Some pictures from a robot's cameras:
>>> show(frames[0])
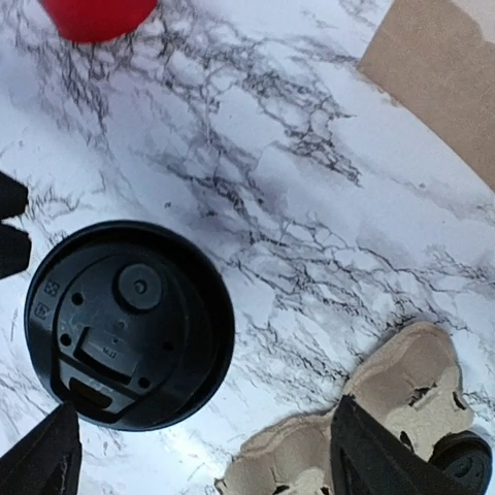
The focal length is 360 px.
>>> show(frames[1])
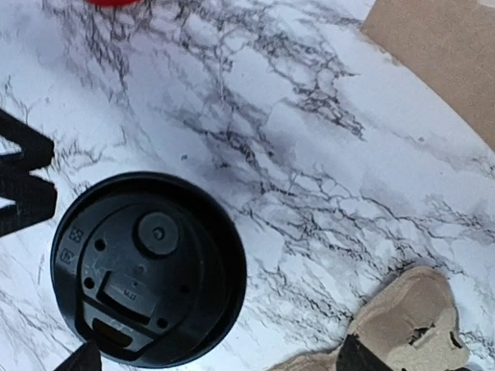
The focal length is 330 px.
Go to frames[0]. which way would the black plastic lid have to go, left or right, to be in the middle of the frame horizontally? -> Right.
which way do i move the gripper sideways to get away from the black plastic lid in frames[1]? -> Right.
